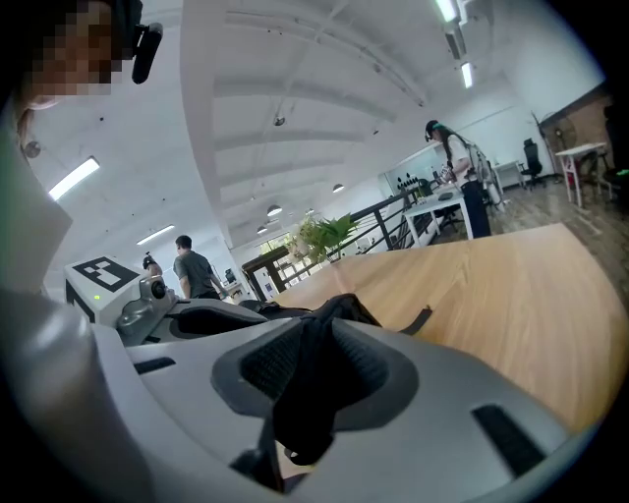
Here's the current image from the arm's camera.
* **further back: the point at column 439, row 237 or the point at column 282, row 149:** The point at column 282, row 149.
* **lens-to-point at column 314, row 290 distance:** 0.70 metres.
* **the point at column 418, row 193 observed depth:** 2.47 metres.
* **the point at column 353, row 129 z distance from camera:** 3.86 metres.
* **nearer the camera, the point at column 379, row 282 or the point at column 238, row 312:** The point at column 238, row 312.
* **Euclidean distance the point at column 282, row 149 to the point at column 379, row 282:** 4.52 metres.
